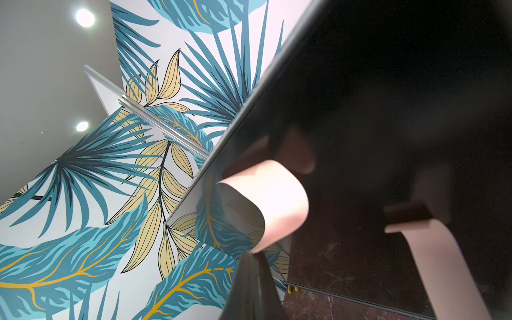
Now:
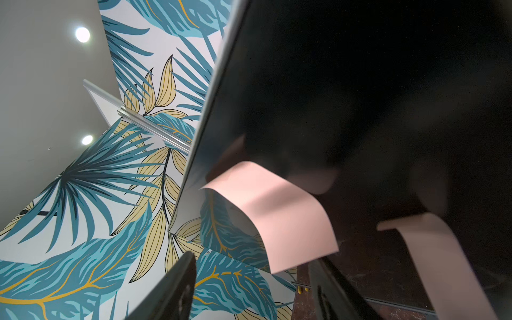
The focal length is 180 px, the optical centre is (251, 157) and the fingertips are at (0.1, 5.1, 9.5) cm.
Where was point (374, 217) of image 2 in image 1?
[380, 219]
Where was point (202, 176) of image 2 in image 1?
[218, 171]
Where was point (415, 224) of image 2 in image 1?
[421, 229]
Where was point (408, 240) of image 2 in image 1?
[412, 244]
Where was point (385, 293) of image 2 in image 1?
[374, 297]
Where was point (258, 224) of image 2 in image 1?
[267, 222]
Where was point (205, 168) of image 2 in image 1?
[223, 163]
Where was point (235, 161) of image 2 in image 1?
[260, 159]
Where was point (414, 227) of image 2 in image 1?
[420, 232]
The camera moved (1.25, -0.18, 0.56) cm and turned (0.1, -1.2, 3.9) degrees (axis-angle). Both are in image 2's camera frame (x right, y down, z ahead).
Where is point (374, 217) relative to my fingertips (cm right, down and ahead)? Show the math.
Same point in image 1: (380, 219)
Lens distortion: small
With the camera's turn undone = (380, 219) rotated by (-0.1, 1.2, -3.9) degrees = (390, 211)
Parallax in x = 390 - 374 = 16 px
Pixels from centre = 390 - 251 = 139 px
Depth = (focal length * move right - pixels from centre * move ahead) / parallax = (180 * 1.25 - 139 * 0.56) / 16 = (225 - 77.84) / 16 = 147.16 / 16 = 9.2 cm
Right of the camera: about 6.3 cm
Down from the camera: about 2.9 cm
From the fingertips = (right, down, depth) - fingertips = (6.3, 2.9, 9.2) - (0.1, 5.1, 9.5) = (6.2, -2.2, -0.3) cm
Between the fingers? no
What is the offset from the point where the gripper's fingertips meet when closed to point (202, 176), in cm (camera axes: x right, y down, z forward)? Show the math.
Same point in image 1: (218, 171)
Lens distortion: small
With the camera's turn undone = (218, 171) rotated by (-0.1, 1.2, -3.9) degrees = (223, 173)
Parallax in x = 223 - 202 = 21 px
Pixels from centre = 223 - 251 = -28 px
Depth = (focal length * move right - pixels from centre * move ahead) / parallax = (180 * 1.25 - (-28) * 0.56) / 21 = (225 - (-15.68)) / 21 = 240.68 / 21 = 11.5 cm
Right of the camera = (x - centre x) * depth / focal length = (202 - 251) * 11.5 / 180 = -3.1 cm
Down from the camera = (y - centre y) * depth / focal length = (176 - 157) * 11.5 / 180 = 1.2 cm
From the fingertips = (right, down, depth) - fingertips = (-3.1, 1.2, 11.5) - (0.1, 5.1, 9.5) = (-3.2, -3.9, 2.0) cm
Between the fingers? no
